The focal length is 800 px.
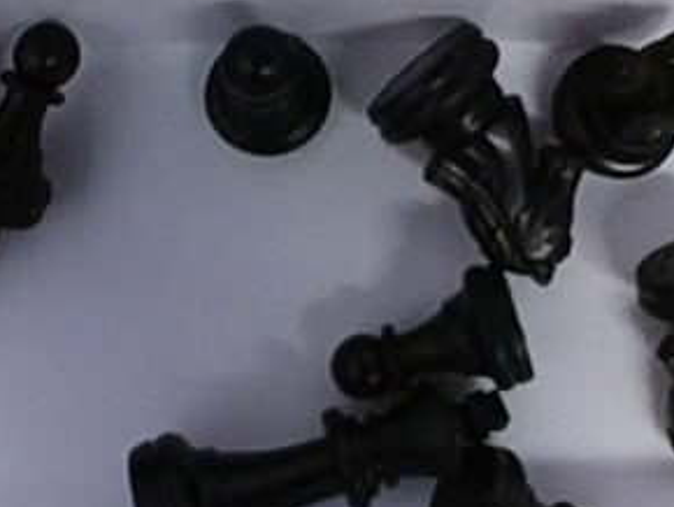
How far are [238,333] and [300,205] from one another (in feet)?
0.06

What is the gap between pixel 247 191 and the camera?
0.333 ft

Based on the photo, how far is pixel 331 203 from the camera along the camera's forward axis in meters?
0.10

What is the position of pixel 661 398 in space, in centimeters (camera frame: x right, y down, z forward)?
(4.5, 2.0, 10.3)

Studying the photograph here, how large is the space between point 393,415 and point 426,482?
14 mm

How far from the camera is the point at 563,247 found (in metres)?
0.10

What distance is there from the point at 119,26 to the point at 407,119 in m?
0.04

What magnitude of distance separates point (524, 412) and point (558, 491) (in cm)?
1.2

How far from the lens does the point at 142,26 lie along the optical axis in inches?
3.74

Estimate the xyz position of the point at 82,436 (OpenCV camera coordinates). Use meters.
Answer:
(-0.034, 0.024, 0.101)

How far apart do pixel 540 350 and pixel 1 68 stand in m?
0.08

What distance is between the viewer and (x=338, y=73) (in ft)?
0.33

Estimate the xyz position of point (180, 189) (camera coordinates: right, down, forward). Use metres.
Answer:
(-0.020, -0.008, 0.101)

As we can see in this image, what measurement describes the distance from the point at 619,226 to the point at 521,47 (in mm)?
27

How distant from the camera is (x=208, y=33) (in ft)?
0.32

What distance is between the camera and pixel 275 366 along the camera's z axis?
0.334 feet

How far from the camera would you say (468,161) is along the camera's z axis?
94 millimetres

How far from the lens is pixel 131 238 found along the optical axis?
0.332 ft
